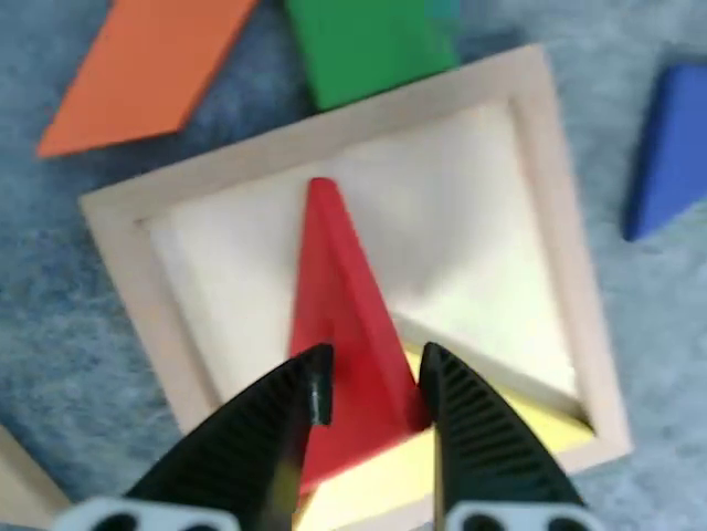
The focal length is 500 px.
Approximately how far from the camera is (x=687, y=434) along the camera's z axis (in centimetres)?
15.9

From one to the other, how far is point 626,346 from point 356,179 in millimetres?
96

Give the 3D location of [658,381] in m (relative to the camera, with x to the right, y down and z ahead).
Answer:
(0.090, 0.036, 0.155)

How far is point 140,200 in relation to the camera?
0.405ft

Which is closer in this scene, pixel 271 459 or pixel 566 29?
pixel 271 459

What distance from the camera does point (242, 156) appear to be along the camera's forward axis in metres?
0.124

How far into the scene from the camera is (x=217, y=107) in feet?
0.422

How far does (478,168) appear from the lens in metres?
0.134

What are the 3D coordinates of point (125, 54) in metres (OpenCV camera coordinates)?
(-0.056, -0.049, 0.115)

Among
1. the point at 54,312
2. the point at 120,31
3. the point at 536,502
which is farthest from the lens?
the point at 54,312

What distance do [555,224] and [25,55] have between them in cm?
14.1

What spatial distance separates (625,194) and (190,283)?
124mm

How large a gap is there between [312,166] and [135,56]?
47 mm

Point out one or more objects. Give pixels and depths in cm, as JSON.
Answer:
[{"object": "red triangle", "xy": [343, 310], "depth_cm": 11.8}, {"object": "yellow triangle", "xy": [547, 426], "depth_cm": 14.5}]

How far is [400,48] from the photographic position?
0.397ft

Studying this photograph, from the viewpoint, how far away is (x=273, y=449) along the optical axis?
3.46 inches

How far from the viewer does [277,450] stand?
88 millimetres

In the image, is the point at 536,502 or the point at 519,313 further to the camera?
the point at 519,313
